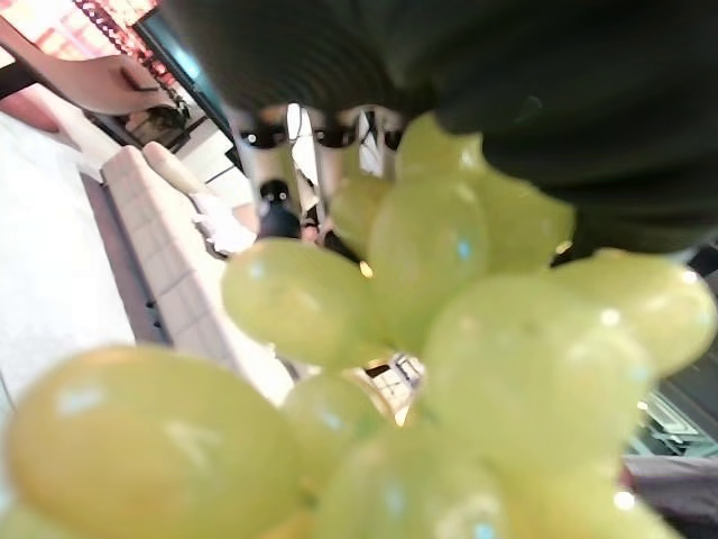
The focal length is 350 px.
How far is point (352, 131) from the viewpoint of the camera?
90 millimetres

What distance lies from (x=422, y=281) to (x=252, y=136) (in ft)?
0.186

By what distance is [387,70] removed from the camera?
6.7 centimetres

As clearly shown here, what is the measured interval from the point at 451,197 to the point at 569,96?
3.0 cm

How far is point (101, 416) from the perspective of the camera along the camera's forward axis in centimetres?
5.3

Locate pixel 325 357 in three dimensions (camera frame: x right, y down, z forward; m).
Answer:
(-0.009, 0.013, 0.072)

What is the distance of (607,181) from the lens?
6.0 cm

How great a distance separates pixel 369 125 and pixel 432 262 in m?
0.055

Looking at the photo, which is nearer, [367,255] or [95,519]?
[95,519]

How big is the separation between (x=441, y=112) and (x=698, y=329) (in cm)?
6.7

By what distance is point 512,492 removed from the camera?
0.212ft

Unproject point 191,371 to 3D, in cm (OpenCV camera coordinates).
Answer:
(-3.1, 1.4, 6.1)

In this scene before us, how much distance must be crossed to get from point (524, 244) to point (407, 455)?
52 millimetres

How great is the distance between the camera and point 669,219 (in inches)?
2.46

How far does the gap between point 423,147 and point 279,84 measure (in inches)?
1.44

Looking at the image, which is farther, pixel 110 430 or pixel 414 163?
pixel 414 163

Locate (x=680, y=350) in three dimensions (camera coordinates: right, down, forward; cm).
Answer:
(6.2, 1.1, 6.9)

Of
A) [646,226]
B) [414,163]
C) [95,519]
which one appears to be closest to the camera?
[95,519]

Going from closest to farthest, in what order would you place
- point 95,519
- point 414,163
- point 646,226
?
point 95,519
point 646,226
point 414,163

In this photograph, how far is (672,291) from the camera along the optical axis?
0.070 m

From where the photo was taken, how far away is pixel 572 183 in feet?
0.202

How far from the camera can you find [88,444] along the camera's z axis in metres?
0.052
